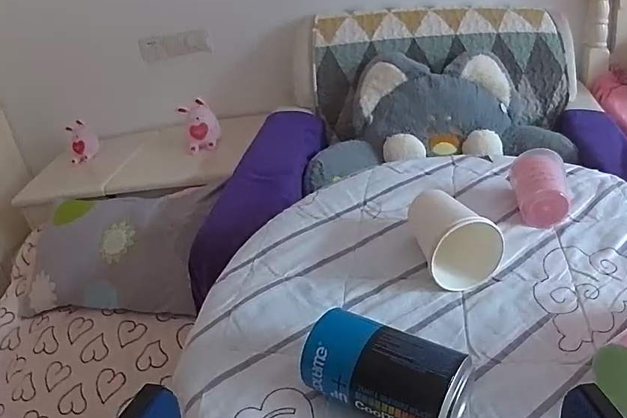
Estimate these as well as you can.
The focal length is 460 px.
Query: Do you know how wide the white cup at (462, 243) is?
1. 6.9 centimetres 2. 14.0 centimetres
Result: 1. 6.9 centimetres
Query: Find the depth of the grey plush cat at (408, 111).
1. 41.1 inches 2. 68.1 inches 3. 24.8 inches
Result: 1. 41.1 inches
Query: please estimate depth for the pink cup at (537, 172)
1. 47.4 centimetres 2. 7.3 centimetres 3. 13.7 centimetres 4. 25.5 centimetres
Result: 1. 47.4 centimetres
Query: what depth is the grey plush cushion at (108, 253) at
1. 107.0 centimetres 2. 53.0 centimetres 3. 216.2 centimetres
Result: 1. 107.0 centimetres
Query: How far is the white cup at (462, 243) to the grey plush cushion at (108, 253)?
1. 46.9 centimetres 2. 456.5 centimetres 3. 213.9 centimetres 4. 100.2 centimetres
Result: 4. 100.2 centimetres
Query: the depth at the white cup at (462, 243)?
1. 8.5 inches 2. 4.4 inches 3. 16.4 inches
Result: 3. 16.4 inches
